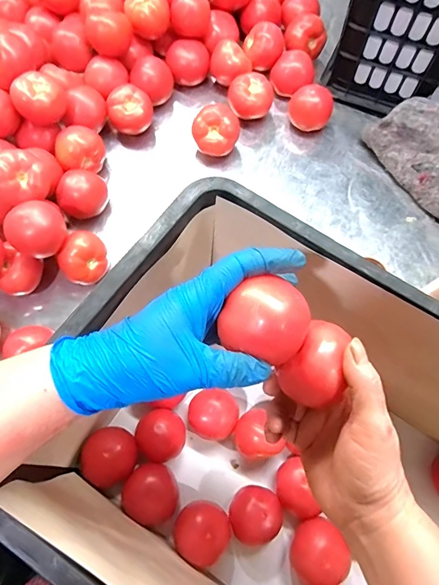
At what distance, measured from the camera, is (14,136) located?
2.089 ft

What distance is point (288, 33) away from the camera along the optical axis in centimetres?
71.7

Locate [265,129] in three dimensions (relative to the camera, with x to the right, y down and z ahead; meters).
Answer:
(0.083, -0.292, 0.714)

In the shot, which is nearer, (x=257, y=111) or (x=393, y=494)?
(x=393, y=494)

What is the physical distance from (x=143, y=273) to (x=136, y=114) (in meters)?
0.411

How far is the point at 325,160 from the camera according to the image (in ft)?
2.288

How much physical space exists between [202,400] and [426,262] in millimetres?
419

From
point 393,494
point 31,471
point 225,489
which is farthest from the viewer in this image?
point 225,489

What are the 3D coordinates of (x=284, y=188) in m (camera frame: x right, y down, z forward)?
(0.110, -0.176, 0.679)

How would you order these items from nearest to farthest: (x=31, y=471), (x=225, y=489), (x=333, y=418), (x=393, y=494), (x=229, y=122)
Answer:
1. (x=393, y=494)
2. (x=333, y=418)
3. (x=31, y=471)
4. (x=225, y=489)
5. (x=229, y=122)

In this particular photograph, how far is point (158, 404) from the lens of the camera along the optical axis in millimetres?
508

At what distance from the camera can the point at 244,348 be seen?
0.889 ft

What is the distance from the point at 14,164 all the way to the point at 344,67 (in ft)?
1.844

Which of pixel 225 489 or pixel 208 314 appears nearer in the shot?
pixel 208 314

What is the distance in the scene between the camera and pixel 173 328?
0.845ft

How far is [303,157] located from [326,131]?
68mm

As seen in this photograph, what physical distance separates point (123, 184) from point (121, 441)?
46.2 centimetres

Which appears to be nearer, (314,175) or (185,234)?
(185,234)

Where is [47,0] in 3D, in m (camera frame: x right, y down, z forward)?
(-0.291, -0.494, 0.675)

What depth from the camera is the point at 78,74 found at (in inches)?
26.71

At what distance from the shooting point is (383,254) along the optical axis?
643 millimetres

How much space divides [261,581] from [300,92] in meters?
0.714

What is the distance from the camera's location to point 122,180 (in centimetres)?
73.6
